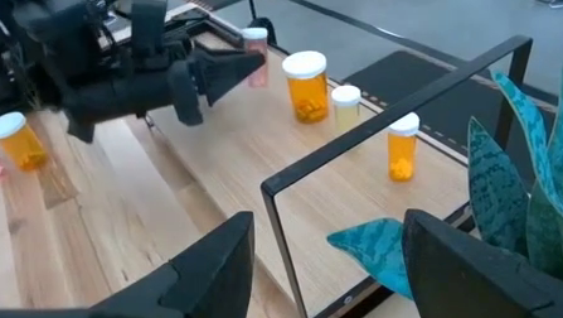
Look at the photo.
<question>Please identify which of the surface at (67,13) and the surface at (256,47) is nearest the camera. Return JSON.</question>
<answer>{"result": "surface at (67,13)"}</answer>
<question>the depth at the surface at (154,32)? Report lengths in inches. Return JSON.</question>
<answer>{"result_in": 15.7}</answer>
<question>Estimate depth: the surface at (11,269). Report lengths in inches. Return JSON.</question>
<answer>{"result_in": 16.7}</answer>
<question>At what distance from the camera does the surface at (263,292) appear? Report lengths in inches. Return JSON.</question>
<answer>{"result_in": 13.9}</answer>
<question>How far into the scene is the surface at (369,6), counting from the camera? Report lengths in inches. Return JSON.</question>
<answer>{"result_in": 114.4}</answer>
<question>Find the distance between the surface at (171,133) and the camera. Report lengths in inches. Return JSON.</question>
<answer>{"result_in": 18.8}</answer>
